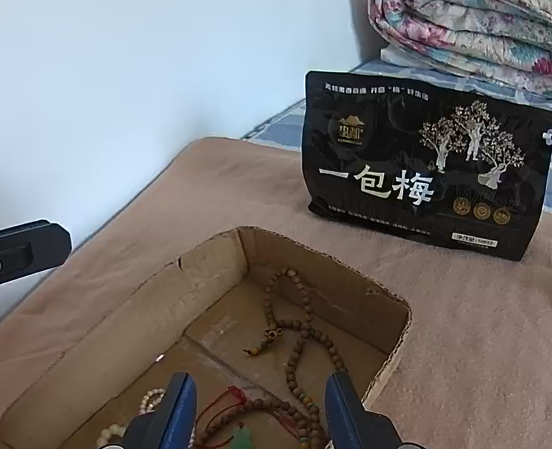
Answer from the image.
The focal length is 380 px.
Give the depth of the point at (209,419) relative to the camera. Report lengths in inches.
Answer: 9.2 in
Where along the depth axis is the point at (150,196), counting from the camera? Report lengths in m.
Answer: 0.485 m
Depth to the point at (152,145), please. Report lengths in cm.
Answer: 50.9 cm
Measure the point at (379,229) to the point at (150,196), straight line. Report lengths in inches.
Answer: 11.6 in
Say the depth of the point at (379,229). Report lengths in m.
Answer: 0.378 m
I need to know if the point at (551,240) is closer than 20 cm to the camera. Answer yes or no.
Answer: no
